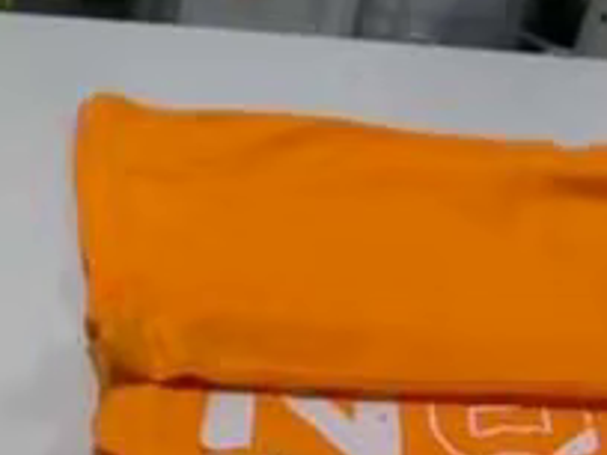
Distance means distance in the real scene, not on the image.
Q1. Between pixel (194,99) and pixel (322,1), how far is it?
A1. The 3D distance between pixel (322,1) and pixel (194,99) comes to 1.172 meters.

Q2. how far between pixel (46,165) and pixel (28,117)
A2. The distance of pixel (46,165) from pixel (28,117) is about 0.048 meters.

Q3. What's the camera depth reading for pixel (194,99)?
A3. Pixel (194,99) is at a depth of 0.515 meters.

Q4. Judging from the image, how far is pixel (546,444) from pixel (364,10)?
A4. The Euclidean distance from pixel (546,444) to pixel (364,10) measures 1.685 meters.

